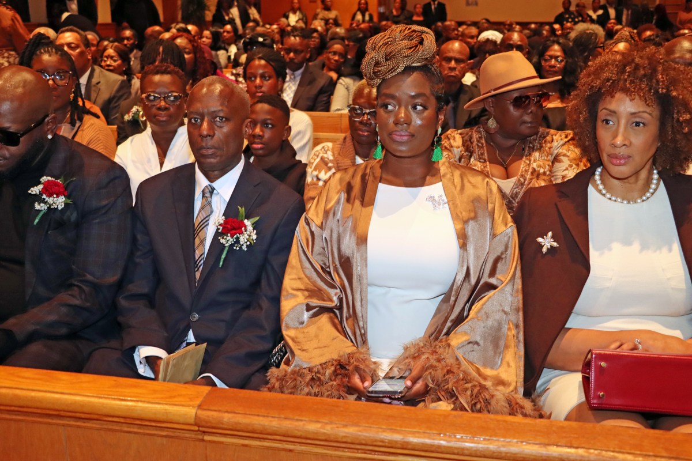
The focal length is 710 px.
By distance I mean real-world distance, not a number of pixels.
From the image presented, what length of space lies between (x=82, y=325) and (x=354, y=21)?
15145mm

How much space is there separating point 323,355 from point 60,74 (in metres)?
2.92

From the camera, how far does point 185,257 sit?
9.86 ft

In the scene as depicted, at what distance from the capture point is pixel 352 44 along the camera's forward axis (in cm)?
1018

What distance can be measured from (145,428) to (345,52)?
7804 millimetres

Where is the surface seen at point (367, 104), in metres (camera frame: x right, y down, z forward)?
(0.12, -0.73, 4.11)

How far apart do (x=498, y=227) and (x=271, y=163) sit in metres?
2.00

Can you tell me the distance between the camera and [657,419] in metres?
2.52

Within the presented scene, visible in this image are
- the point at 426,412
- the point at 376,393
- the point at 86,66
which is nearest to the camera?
the point at 426,412

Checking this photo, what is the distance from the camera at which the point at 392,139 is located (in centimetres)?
275

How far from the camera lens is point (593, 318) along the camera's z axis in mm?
2746

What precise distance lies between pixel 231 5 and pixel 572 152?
13.3 meters

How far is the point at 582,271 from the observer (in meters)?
2.70

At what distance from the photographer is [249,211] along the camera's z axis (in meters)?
3.07

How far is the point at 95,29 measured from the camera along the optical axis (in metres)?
10.4

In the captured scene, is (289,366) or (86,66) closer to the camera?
(289,366)

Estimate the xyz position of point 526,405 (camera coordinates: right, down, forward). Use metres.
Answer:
(0.62, 0.61, 2.46)

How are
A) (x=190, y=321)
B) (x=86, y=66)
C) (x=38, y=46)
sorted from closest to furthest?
1. (x=190, y=321)
2. (x=38, y=46)
3. (x=86, y=66)

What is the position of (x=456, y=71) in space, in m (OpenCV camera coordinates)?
(0.97, -1.40, 6.22)

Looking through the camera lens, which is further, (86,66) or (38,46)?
(86,66)

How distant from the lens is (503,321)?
261 cm

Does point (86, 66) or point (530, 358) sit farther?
point (86, 66)

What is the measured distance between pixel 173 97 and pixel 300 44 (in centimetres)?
369
